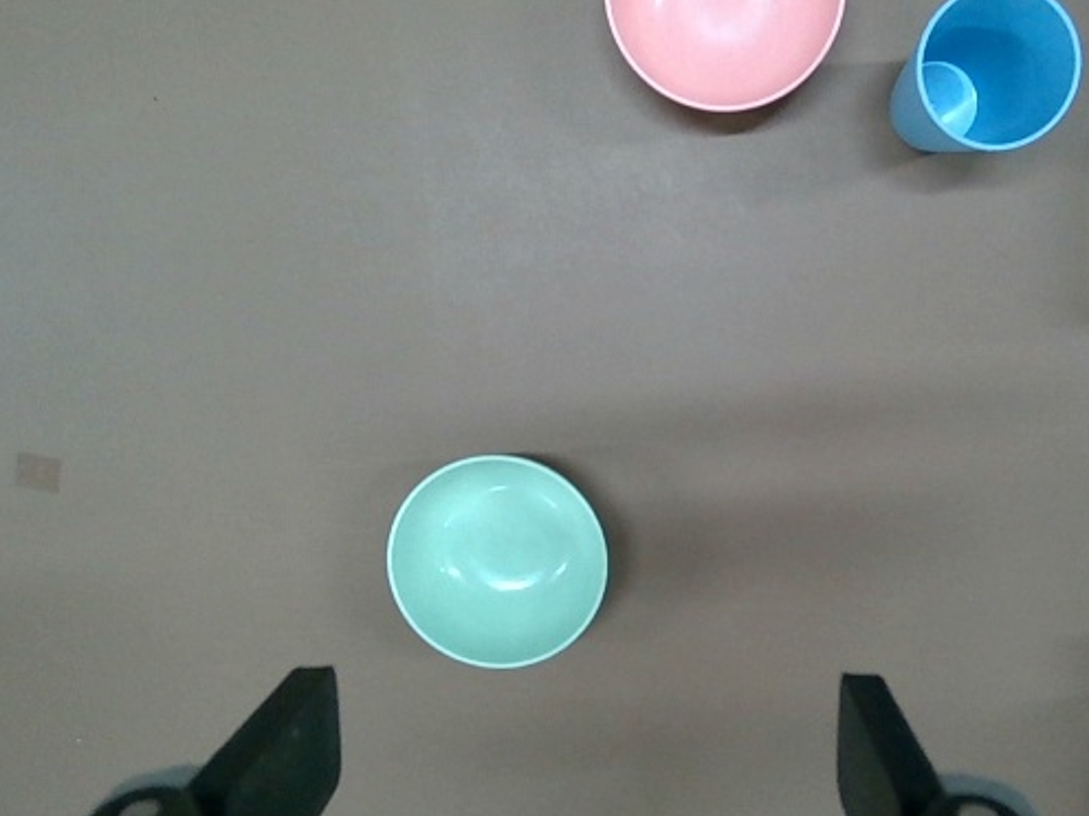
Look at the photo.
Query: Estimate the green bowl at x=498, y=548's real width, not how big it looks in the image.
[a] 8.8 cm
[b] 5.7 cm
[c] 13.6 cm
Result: [c]
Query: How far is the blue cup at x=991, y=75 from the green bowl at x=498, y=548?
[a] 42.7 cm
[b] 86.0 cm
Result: [a]
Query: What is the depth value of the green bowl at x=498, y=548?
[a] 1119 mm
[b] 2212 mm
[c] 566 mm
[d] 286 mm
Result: [c]
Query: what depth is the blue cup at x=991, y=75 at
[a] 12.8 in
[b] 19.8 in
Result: [b]
